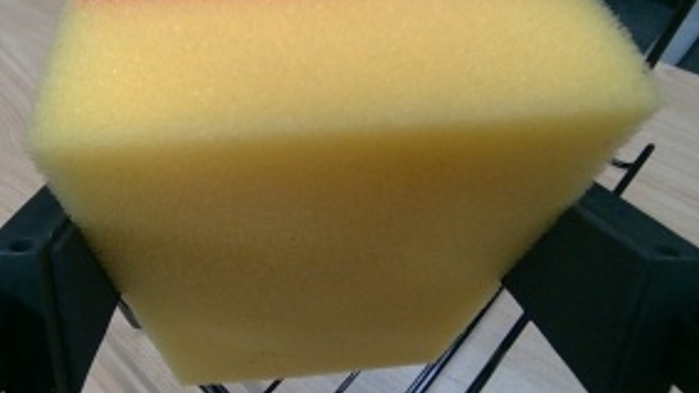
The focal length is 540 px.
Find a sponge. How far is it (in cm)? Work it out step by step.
Location: (329, 152)
Edges: (50, 182), (619, 146)
Size in the image = √((619 - 50)² + (182 - 146)²) = 570 px
Actual size ≈ 5.9 cm
Depth = focal length × actual size / size in the image = 540 × 5.9 / 570 = 5.6 cm
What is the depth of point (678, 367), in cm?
6.8
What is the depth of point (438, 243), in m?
0.074
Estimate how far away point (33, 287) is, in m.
0.066
